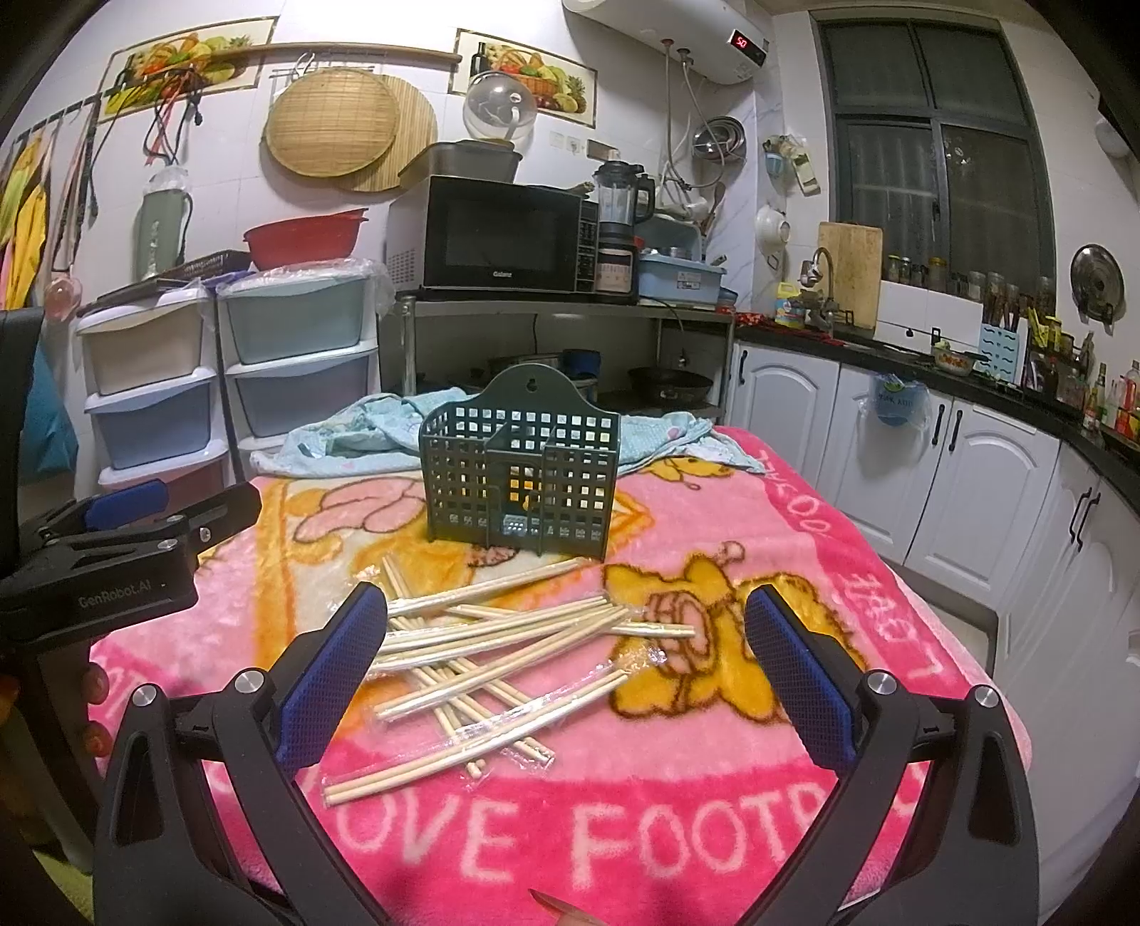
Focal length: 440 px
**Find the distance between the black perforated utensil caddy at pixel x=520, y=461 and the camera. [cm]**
Roughly 36.6 cm.

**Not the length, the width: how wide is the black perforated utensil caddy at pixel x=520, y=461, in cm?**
Roughly 17.4 cm.

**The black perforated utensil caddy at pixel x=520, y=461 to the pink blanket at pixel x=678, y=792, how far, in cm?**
Roughly 27.6 cm.

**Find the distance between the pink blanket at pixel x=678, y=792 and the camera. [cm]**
Roughly 18.2 cm.

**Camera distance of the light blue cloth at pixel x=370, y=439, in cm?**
Roughly 58.5 cm.

